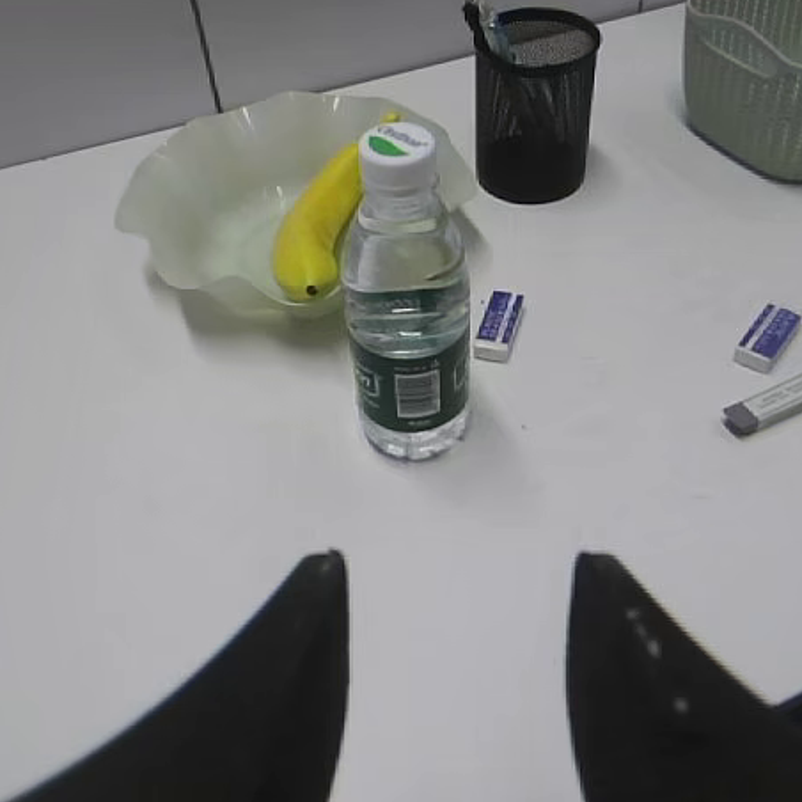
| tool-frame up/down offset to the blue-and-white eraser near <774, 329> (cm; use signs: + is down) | 7.6 |
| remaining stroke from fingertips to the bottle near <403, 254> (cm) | 24.9 |
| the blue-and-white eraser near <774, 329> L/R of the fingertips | right |
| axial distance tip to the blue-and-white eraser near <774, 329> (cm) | 36.5 |
